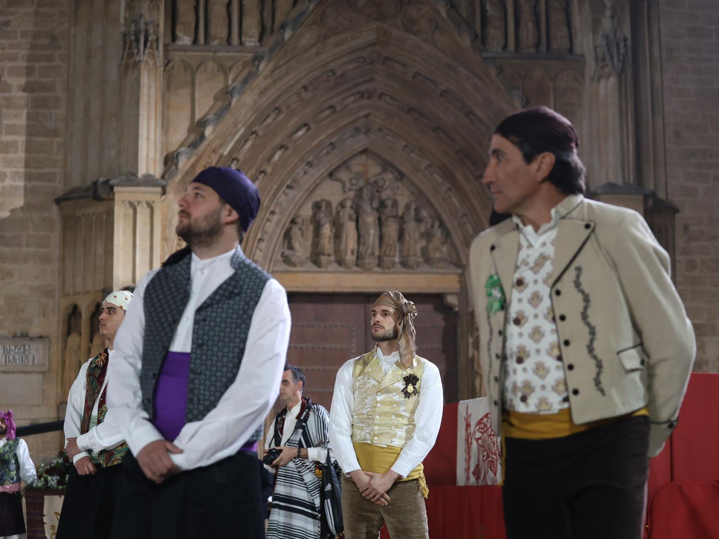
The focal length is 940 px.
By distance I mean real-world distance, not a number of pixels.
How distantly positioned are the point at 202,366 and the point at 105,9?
946 cm

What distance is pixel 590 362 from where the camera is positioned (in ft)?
7.38

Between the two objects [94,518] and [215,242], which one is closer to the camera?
[215,242]

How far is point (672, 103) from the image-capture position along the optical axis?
1164 centimetres

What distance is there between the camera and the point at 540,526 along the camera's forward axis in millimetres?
2276

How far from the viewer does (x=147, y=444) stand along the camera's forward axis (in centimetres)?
245

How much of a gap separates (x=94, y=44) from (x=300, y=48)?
239cm

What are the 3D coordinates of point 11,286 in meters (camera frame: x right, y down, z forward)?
(-3.99, 0.19, 10.86)

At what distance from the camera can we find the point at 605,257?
7.63ft

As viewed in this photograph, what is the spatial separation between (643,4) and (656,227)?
2.81 metres

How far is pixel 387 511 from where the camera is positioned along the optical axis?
4440mm

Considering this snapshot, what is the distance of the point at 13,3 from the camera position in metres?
11.4

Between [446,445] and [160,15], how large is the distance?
666 centimetres

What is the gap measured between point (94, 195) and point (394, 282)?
12.4 feet

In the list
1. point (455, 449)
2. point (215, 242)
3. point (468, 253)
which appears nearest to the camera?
point (215, 242)

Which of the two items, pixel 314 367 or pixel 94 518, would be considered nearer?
pixel 94 518

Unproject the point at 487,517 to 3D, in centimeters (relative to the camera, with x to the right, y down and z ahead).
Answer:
(72, 140, 530)

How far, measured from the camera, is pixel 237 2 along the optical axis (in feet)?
36.7

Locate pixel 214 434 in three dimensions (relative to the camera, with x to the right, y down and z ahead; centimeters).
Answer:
(-38, 43, 245)

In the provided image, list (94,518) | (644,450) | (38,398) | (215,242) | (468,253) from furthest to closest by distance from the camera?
(468,253) → (38,398) → (94,518) → (215,242) → (644,450)

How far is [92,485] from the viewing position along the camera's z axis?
406cm

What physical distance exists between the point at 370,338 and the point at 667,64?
5095mm
